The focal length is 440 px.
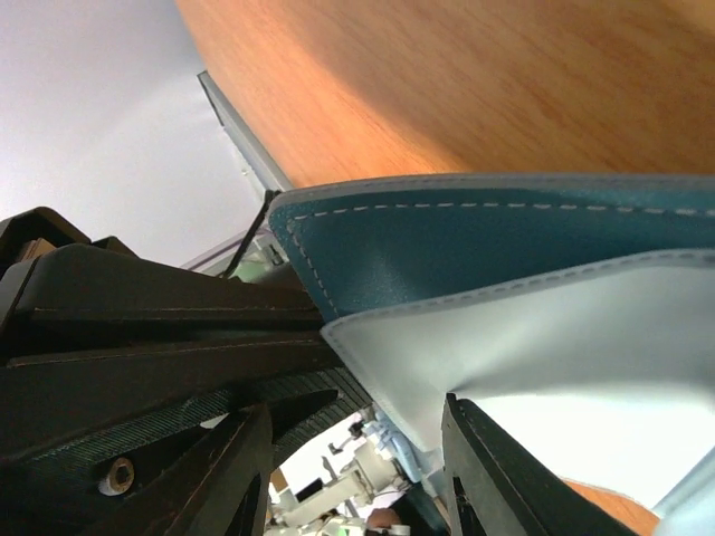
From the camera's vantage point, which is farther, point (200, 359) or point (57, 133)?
point (57, 133)

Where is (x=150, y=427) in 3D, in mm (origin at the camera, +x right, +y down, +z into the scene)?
(-37, 29, 78)

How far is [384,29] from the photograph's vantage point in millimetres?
107

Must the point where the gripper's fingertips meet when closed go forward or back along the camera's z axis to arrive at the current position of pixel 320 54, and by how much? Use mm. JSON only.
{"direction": "forward", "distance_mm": 59}

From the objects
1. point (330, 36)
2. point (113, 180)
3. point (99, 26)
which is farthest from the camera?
point (113, 180)

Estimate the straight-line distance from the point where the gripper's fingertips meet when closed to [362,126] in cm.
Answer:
10.2

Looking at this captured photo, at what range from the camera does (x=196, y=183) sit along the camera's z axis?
2.108 feet

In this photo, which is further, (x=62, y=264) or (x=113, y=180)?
(x=113, y=180)

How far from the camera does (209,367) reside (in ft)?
0.269

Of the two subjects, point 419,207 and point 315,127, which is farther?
point 315,127

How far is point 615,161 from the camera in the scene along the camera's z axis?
0.067 meters

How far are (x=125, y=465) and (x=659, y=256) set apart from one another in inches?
4.03

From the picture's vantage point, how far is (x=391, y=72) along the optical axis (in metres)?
0.115

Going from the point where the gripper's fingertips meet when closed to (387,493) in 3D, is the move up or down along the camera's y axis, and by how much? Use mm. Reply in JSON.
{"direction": "down", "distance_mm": 510}

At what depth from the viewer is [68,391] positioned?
7.8cm

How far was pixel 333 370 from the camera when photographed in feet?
0.276

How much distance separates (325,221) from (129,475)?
72 mm

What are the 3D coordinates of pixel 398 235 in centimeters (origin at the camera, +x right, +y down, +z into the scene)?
(0.6, -0.4, 6.4)

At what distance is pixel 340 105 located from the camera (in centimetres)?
16.3

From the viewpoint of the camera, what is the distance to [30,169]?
1.641 ft

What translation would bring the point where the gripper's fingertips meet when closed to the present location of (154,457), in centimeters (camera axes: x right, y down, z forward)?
(-4.5, 0.9, 0.2)

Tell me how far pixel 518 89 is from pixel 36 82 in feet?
1.750

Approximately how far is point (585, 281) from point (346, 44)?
0.337 feet

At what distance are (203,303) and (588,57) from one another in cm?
8.1

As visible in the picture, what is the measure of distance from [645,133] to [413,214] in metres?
0.034

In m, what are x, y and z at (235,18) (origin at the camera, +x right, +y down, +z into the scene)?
(-0.064, -0.132, 0.234)

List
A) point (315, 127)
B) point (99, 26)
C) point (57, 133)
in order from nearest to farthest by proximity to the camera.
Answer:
point (315, 127) → point (99, 26) → point (57, 133)
